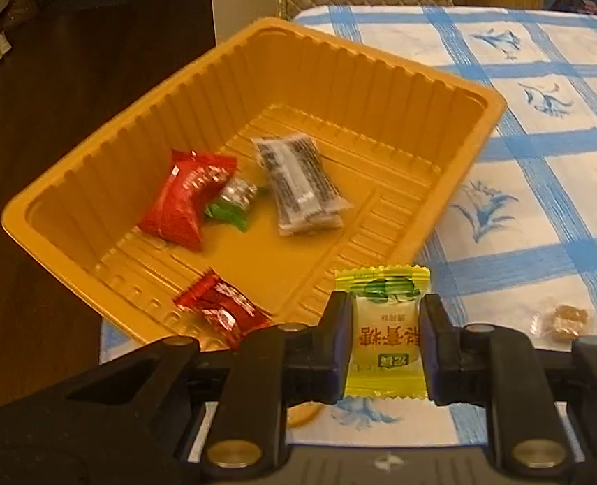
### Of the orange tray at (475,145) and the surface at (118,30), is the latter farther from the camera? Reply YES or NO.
YES

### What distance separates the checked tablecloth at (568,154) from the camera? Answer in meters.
0.389

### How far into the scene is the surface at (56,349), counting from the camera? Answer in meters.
1.141

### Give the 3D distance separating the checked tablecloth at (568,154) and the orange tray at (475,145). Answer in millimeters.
147

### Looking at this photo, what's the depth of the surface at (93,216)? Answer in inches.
12.7

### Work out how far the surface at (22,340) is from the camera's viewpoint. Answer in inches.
45.5

